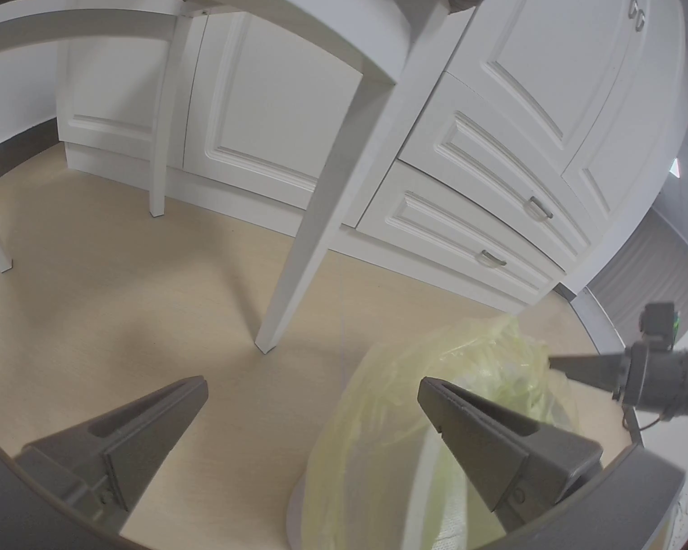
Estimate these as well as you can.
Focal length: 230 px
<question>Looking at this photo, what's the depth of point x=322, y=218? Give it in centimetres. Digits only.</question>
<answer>18.0</answer>
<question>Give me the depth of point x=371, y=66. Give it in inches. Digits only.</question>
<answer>3.7</answer>
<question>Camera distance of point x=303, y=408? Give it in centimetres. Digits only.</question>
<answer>29.5</answer>
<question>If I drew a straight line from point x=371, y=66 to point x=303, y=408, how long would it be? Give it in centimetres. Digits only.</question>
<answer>36.0</answer>
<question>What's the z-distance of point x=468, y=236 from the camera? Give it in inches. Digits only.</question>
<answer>22.0</answer>
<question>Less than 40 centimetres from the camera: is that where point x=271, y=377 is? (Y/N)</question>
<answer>Y</answer>
